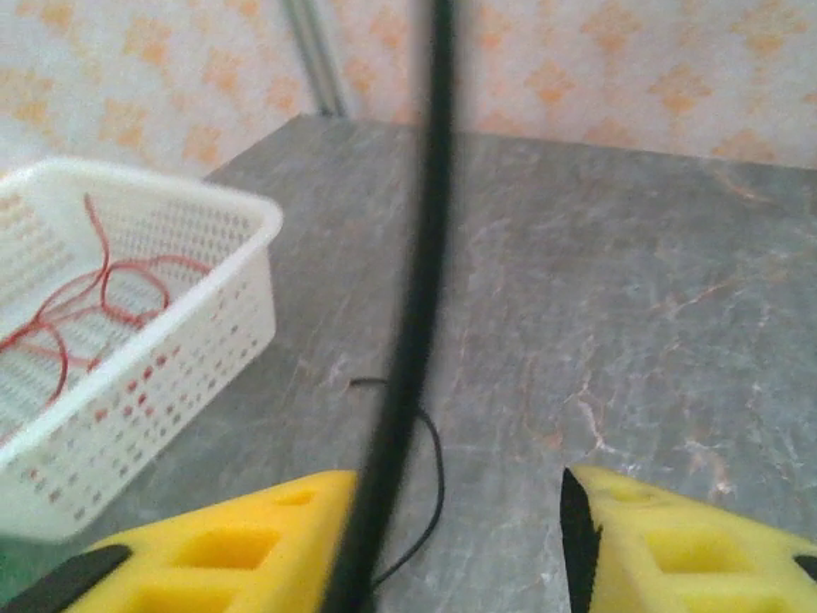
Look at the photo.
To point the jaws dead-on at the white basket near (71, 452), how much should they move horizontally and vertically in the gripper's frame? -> Left: 8.1 inches, then down: 5.3 inches
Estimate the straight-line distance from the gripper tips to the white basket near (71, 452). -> Roughly 11.5 inches
